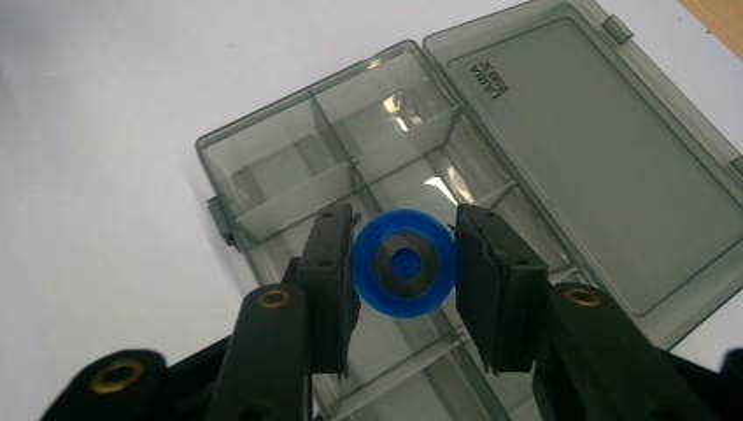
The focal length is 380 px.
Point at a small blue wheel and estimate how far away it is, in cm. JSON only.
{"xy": [386, 293], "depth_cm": 9.3}
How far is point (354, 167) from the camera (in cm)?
18.6
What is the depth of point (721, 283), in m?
0.205
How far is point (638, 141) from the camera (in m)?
0.231
